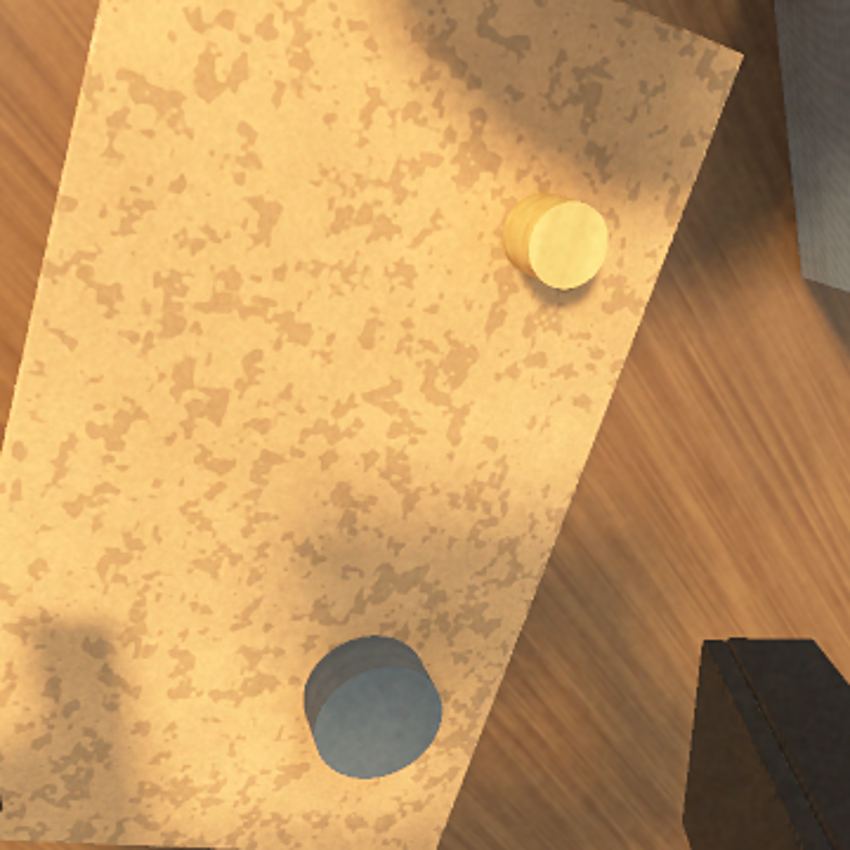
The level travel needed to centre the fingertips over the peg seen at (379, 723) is 0.03 m.
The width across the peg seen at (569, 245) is 0.01 m.
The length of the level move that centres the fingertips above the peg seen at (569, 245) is 0.06 m.
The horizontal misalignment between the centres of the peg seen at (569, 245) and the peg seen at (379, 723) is 0.08 m.
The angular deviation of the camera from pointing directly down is 27 degrees.
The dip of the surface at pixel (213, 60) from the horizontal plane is 0 degrees.
